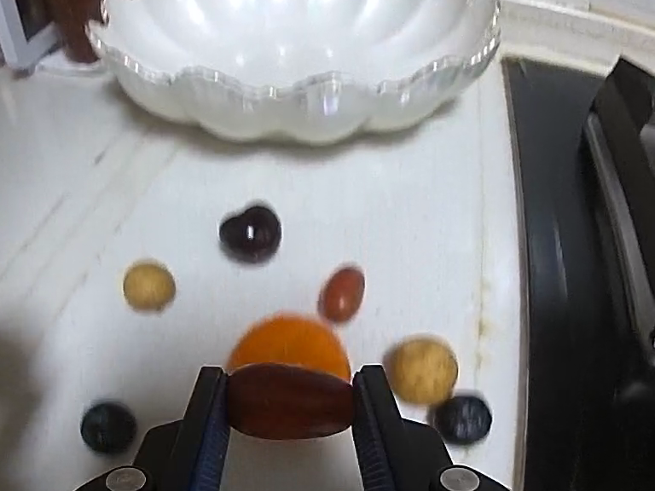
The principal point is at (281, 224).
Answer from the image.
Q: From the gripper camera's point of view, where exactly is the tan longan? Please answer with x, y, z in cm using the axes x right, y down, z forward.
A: [-6.1, 2.1, 22.0]
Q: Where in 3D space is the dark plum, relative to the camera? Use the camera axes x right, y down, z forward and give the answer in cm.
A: [-2.1, -0.2, 23.8]
